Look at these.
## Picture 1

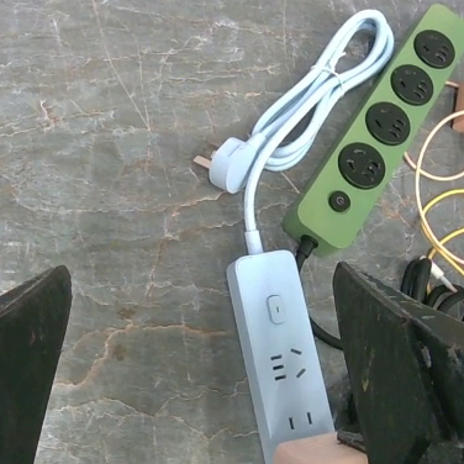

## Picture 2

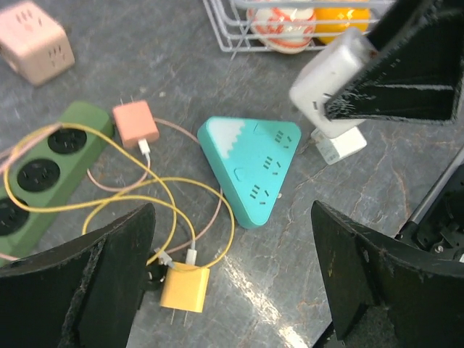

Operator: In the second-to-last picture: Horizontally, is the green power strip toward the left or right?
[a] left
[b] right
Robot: b
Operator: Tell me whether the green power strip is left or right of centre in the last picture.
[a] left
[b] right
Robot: a
